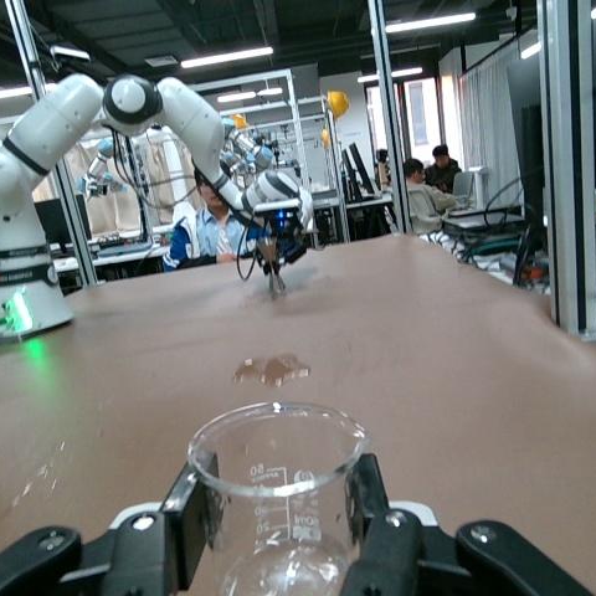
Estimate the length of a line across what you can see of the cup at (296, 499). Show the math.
Real size: about 4.0 cm
Opposite edges: (207, 499), (352, 499)
Size in the image = 352 - 207 = 145 px
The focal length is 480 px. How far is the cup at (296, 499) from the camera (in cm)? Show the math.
Distance from the camera = focal length * real size / size in the image = 480 * 4.0 / 145 = 13.2 cm
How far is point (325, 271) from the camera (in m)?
1.256
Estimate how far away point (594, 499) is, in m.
0.318
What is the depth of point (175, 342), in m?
0.841
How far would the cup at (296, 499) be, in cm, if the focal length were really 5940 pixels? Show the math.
Distance from the camera = focal length * real size / size in the image = 5940 * 4.0 / 145 = 163.9 cm
